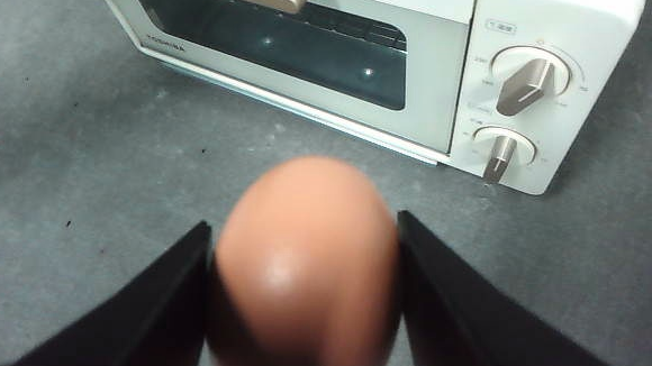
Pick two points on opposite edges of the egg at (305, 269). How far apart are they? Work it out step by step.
Real size ≈ 3.8 cm
Endpoints: (211, 269), (397, 269)
Apparent size = 397 − 211 = 186 px
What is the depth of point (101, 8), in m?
0.56
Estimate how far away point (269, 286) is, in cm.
9.3
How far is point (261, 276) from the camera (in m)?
0.09
